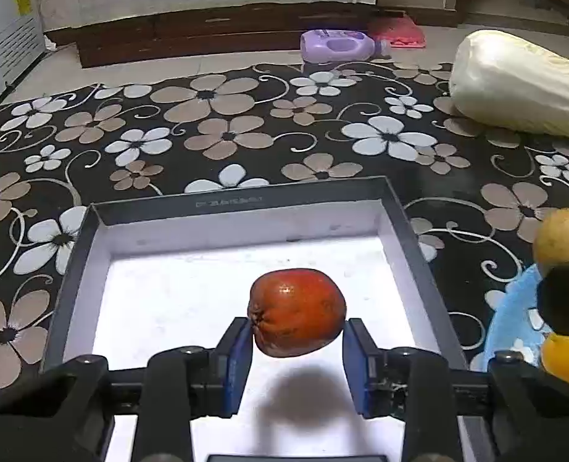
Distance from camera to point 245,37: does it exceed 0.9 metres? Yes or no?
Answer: Yes.
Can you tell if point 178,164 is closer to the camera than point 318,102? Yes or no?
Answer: Yes.
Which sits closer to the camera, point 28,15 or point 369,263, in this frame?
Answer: Point 369,263.
